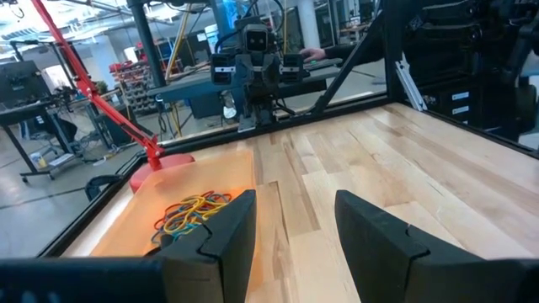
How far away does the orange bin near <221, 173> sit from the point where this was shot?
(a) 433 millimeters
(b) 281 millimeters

a

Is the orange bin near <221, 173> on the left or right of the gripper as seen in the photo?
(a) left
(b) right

a

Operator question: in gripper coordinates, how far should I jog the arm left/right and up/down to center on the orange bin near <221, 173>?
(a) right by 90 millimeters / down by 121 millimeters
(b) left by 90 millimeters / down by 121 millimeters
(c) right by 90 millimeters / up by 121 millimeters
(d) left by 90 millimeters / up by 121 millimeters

b

